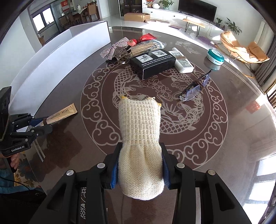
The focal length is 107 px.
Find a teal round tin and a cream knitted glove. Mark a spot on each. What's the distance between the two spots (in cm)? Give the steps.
Teal round tin: pixel (215, 55), depth ≈ 25.8 cm
Cream knitted glove: pixel (139, 131), depth ≈ 10.2 cm
Difference across the image ≈ 36.3 cm
Depth difference = 25.8 - 10.2 = 15.6 cm
Total distance = sqrt(difference across the image^2 + depth difference^2) = sqrt(36.3^2 + 15.6^2) = 39.5 cm
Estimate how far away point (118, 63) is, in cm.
27.2
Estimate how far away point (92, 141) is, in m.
0.183
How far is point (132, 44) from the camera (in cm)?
29.4
